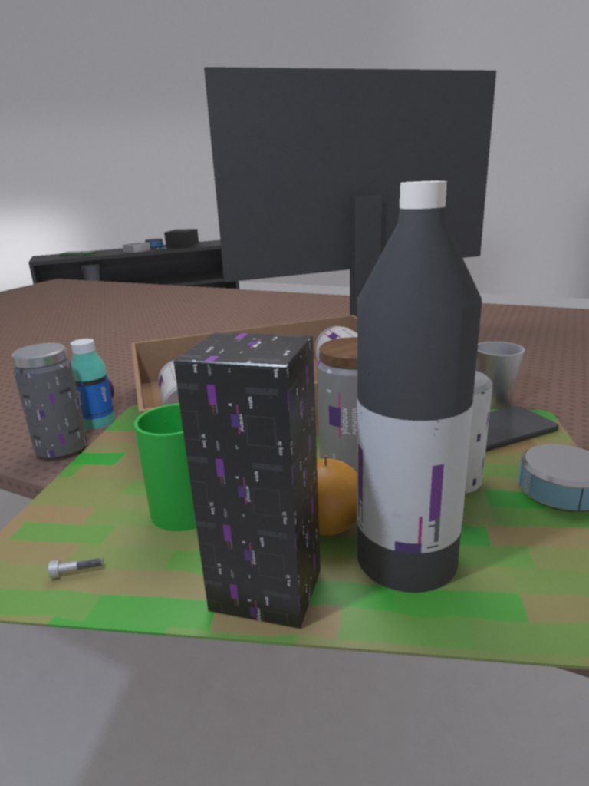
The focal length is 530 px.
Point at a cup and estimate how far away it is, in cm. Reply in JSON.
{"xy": [500, 369], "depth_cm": 71.9}
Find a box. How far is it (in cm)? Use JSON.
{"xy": [253, 471], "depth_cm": 35.7}
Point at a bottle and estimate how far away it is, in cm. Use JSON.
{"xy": [415, 397], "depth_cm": 36.6}
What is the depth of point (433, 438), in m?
0.377
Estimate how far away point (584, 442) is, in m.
0.655
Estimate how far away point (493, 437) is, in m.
0.655
